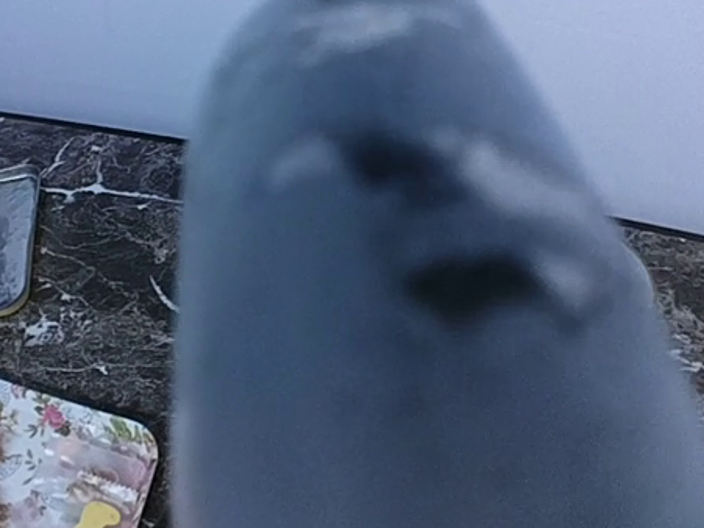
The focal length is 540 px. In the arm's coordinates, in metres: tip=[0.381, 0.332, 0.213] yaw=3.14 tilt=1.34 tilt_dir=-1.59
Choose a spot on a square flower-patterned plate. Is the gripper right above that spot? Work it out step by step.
Square flower-patterned plate: pixel (71, 456)
Spot straight below the gripper: below the image
Offset right in the image ~ -0.141 m
Offset up in the image ~ 0.073 m
Image right, in the arm's axes = (cos(yaw), sin(yaw)) = (cos(3.14), sin(3.14)) = (-1.000, 0.002)
Image up, in the arm's axes = (-sin(yaw), cos(yaw)) = (-0.002, -1.000)
Move = offset right * image right + offset up * image up = -0.141 * (-1.000, 0.002) + 0.073 * (-0.002, -1.000) = (0.141, -0.073) m
Goal = tip + move = (0.381, 0.332) + (0.141, -0.073) = (0.522, 0.259) m
Distance to move = sqrt(0.141**2 + (-0.073)**2) = 0.159 m
Lined up (within 0.02 m)? 0.159 >= 0.02, so no
